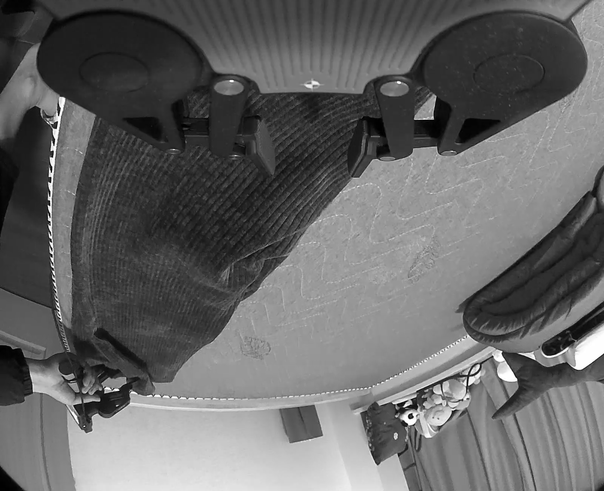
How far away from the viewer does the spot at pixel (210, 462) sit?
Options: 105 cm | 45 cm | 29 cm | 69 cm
105 cm
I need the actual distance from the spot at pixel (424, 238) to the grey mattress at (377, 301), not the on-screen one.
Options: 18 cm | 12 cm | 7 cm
18 cm
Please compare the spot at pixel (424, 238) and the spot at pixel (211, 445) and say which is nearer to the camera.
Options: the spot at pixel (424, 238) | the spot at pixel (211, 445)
the spot at pixel (424, 238)
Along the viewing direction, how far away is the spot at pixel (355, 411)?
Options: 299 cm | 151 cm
151 cm
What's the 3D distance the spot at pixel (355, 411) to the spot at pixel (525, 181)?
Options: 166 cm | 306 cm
166 cm
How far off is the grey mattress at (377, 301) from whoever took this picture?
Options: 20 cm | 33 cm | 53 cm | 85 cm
53 cm
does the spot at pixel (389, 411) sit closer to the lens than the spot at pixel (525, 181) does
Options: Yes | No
No
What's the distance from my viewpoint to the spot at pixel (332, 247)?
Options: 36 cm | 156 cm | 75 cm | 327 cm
36 cm
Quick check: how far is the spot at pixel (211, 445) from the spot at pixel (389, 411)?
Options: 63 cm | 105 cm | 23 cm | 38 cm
105 cm
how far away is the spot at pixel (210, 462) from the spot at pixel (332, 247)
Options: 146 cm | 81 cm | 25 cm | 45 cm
146 cm
